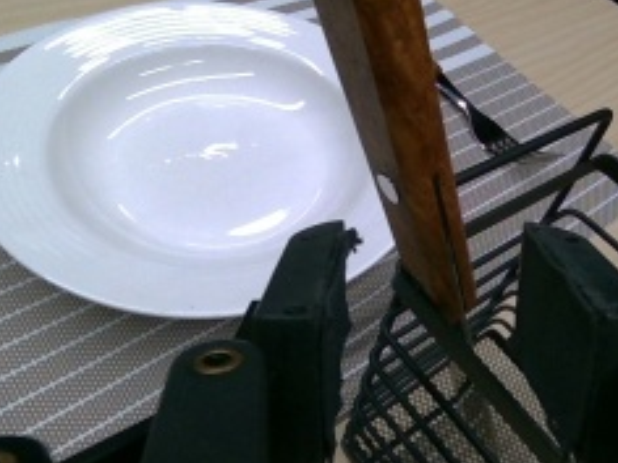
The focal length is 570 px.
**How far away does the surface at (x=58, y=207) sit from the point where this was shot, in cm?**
25.6 centimeters

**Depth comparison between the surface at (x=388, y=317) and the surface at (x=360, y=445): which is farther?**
the surface at (x=360, y=445)

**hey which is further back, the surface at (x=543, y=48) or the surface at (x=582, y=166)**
the surface at (x=543, y=48)

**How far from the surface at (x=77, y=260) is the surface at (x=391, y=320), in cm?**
14.1 centimeters

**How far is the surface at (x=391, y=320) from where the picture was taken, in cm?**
14.7 centimeters

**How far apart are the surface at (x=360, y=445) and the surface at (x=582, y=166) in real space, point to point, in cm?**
13.1 centimeters

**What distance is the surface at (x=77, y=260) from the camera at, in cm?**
23.4 centimeters

